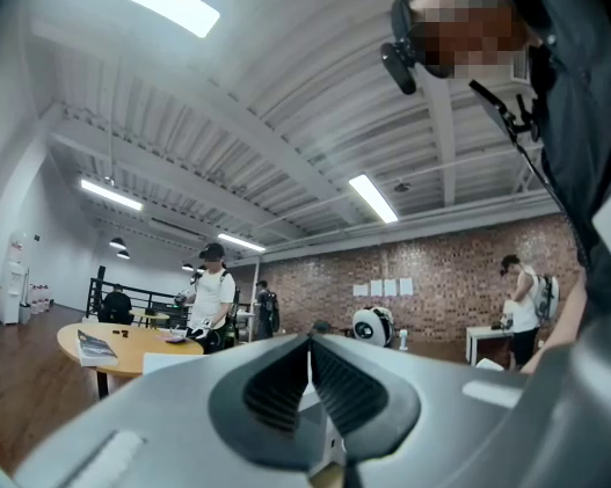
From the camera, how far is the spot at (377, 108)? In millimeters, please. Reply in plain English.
From where the picture was taken, the spot at (377, 108) is about 1409mm away.
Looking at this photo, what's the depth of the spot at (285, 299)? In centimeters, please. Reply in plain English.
Relative to the camera, the spot at (285, 299) sits at a depth of 428cm.
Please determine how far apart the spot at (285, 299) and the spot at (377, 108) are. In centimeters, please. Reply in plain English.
The distance separating the spot at (285, 299) and the spot at (377, 108) is roughly 415cm.
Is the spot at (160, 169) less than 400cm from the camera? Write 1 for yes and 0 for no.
1
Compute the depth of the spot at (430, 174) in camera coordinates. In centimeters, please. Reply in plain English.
From the viewpoint of this photo, the spot at (430, 174) is 214cm away.
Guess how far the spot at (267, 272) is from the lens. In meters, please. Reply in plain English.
The spot at (267, 272) is at a depth of 5.05m.
